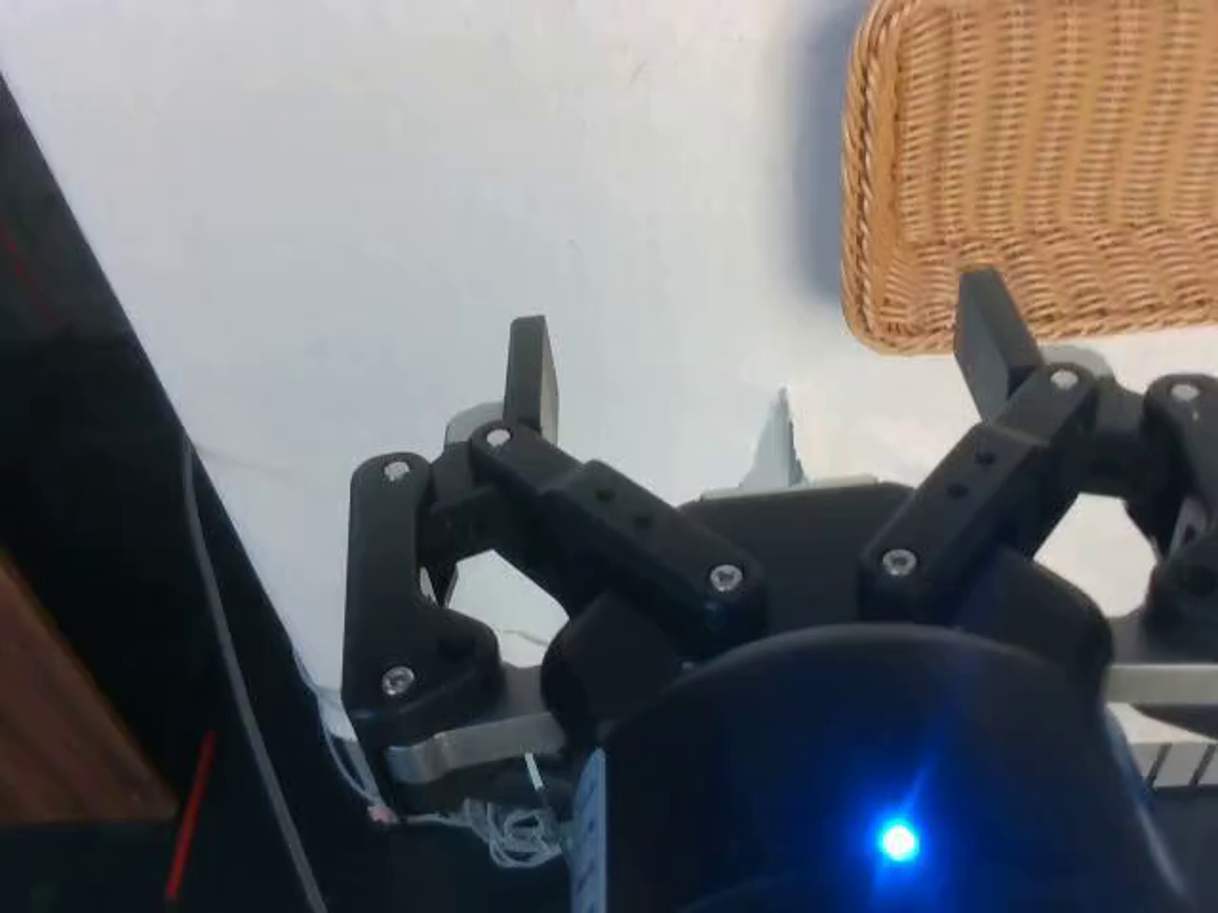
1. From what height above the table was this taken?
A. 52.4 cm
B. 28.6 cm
A. 52.4 cm
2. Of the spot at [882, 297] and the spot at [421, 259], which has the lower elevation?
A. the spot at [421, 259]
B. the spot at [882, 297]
A. the spot at [421, 259]
